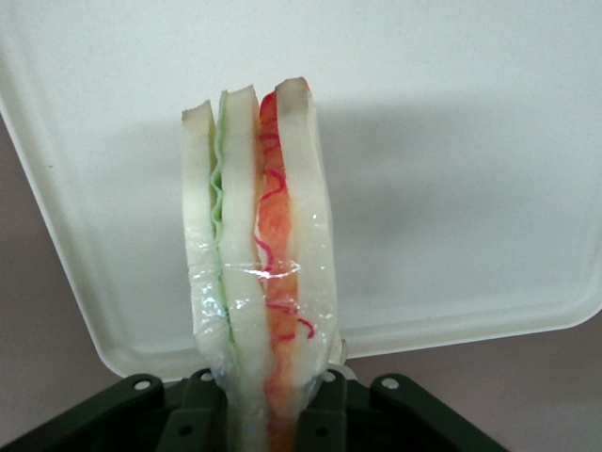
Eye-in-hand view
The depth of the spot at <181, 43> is 18.7 cm.
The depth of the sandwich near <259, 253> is 9.7 cm.
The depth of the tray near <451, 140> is 22.0 cm.
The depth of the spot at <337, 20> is 18.9 cm.
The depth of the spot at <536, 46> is 20.3 cm.
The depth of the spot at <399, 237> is 24.4 cm.
